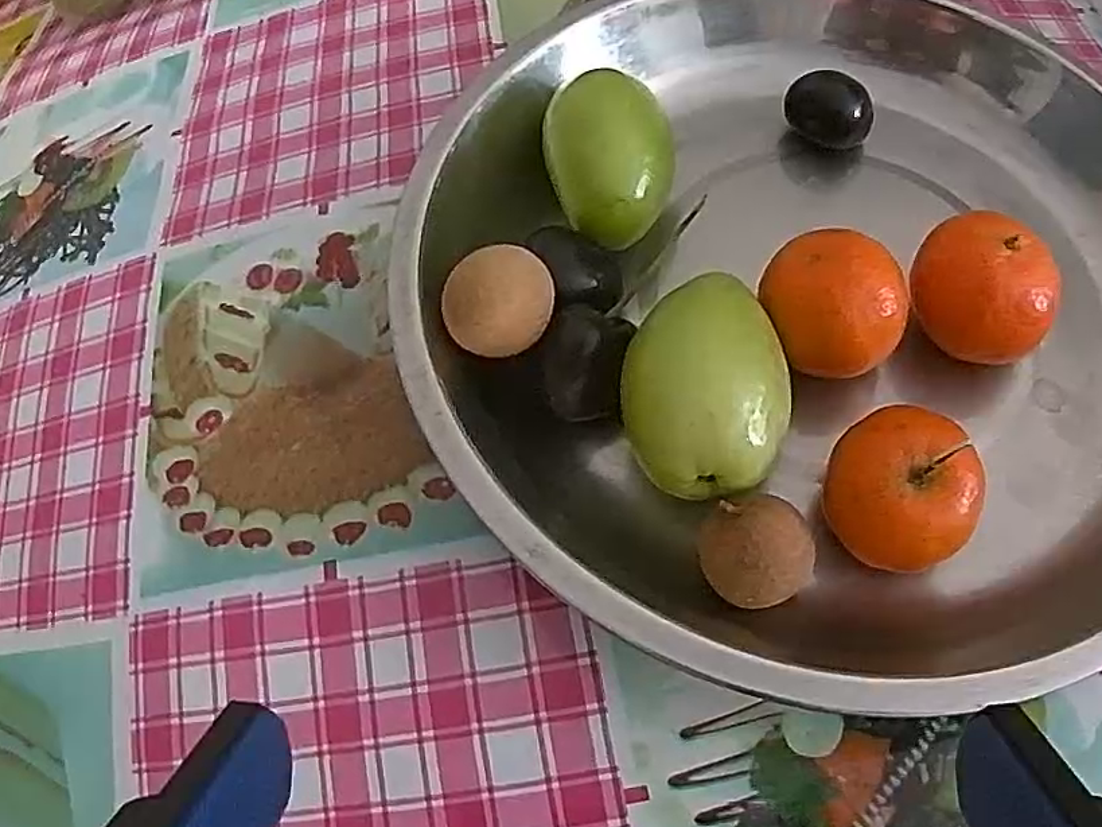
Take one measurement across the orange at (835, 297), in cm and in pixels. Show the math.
Real size: about 3.5 cm
Edges: (805, 234), (870, 368)
Size in the image = sqrt((870 - 805)^2 + (368 - 234)^2) = 149 px
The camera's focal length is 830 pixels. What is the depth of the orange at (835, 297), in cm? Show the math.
Distance = focal length * real size / size in the image = 830 * 3.5 / 149 = 19.5 cm
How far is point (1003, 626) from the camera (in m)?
0.17
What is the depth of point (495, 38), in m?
0.27
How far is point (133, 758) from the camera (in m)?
0.17
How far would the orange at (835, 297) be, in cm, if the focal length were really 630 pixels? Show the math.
Distance = focal length * real size / size in the image = 630 * 3.5 / 149 = 14.8 cm
